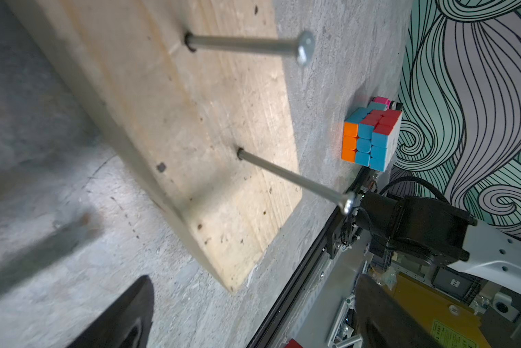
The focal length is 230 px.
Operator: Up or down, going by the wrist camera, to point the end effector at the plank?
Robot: Up
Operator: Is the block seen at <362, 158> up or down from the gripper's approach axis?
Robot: Down
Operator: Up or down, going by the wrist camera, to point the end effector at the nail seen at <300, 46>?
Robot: Up
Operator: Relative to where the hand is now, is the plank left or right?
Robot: Left
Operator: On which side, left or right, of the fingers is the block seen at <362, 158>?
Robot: Right
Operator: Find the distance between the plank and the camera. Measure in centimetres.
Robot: 5.6cm
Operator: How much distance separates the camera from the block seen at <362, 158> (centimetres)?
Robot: 30.2cm
